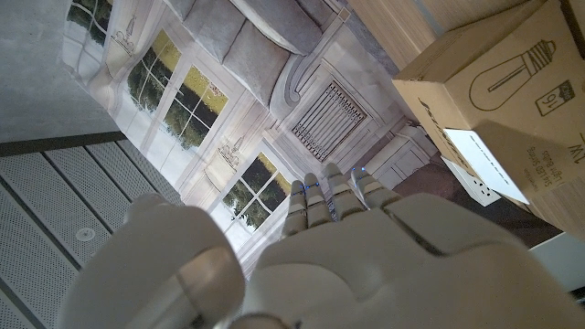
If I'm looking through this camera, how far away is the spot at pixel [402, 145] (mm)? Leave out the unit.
586
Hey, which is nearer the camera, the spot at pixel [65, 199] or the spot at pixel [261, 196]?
spot at pixel [261, 196]
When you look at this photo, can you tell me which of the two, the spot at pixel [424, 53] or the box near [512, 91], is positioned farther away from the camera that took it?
spot at pixel [424, 53]
